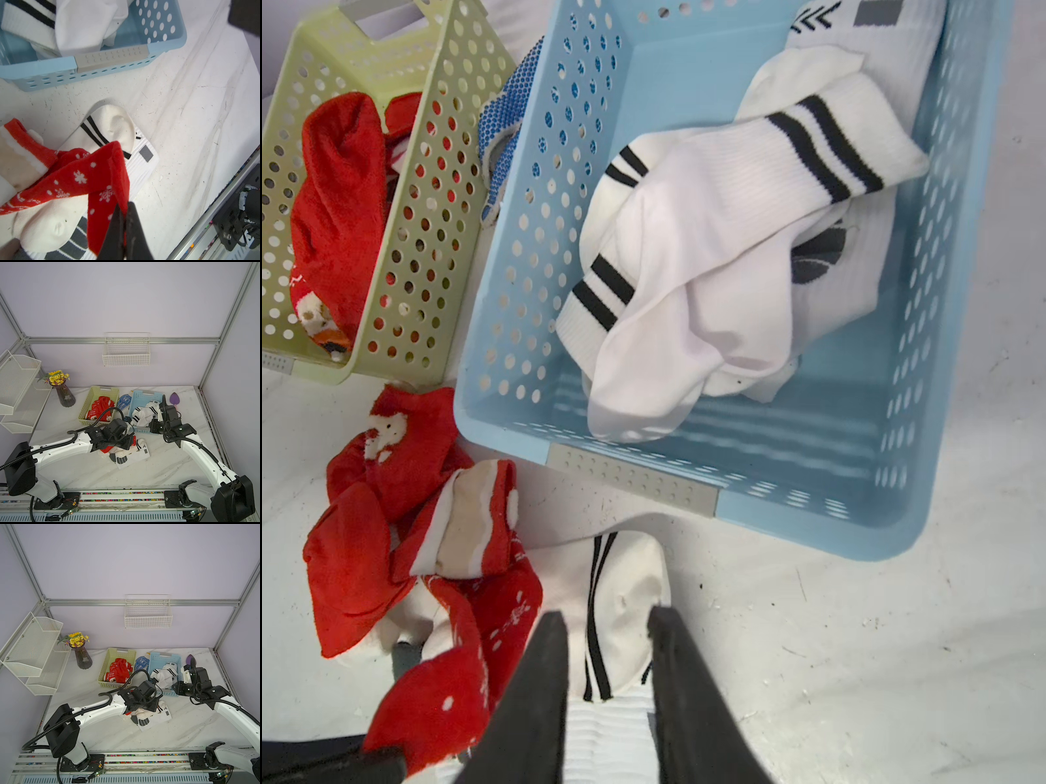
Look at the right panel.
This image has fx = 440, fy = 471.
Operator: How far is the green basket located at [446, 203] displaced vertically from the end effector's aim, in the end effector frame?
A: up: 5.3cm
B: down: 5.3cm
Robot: A
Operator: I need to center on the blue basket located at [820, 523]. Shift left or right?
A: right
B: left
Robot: A
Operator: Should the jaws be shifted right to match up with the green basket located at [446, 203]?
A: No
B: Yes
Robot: A
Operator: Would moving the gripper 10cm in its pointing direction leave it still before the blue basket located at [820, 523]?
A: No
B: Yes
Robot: A
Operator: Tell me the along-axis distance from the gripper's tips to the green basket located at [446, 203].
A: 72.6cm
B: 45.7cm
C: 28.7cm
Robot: C
